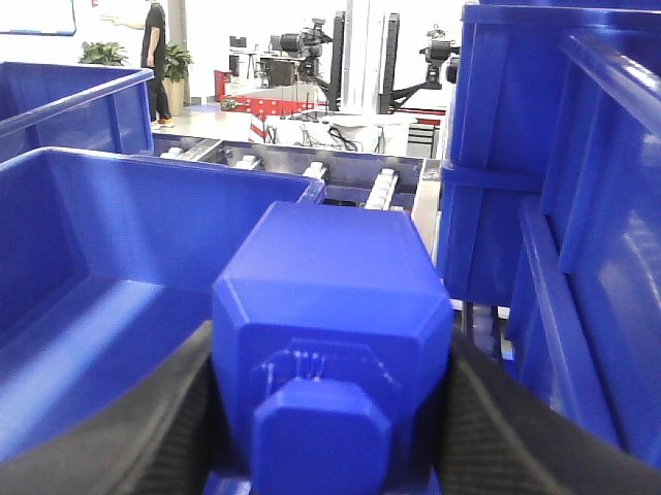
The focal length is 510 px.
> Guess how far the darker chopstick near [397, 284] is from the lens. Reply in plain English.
No darker chopstick in view, so I can't say.
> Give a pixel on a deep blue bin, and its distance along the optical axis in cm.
[115, 236], 63.0 cm
